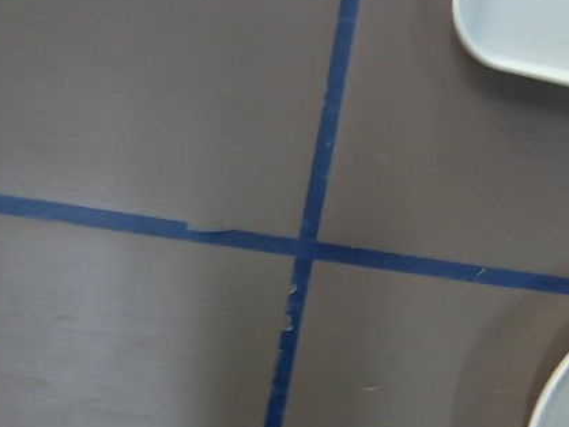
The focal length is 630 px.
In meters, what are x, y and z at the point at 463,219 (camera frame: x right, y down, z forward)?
(0.100, 0.003, 0.347)

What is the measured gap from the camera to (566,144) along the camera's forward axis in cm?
34.5

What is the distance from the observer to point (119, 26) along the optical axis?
0.33m

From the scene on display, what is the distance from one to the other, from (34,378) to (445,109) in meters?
0.26

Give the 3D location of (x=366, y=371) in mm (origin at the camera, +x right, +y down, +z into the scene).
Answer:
(47, 90, 353)

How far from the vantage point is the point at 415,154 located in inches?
13.45

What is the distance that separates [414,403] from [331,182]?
13.7cm

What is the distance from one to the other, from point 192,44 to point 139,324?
0.15 metres

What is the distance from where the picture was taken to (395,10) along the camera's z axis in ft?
1.09

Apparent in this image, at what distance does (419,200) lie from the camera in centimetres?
34.5

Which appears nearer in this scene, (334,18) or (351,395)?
(334,18)

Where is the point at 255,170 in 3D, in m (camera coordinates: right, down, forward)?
(-0.015, -0.023, 0.339)

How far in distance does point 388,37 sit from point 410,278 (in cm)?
13.1

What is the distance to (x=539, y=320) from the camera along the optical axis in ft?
1.17

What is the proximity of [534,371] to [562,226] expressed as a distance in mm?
87

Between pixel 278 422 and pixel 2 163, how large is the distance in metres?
0.20

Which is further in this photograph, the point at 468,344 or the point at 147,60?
the point at 468,344

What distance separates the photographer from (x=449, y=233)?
34.7cm

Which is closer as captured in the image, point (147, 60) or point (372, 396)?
point (147, 60)

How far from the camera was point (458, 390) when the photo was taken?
0.36 m

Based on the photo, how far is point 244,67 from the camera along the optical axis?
333 millimetres
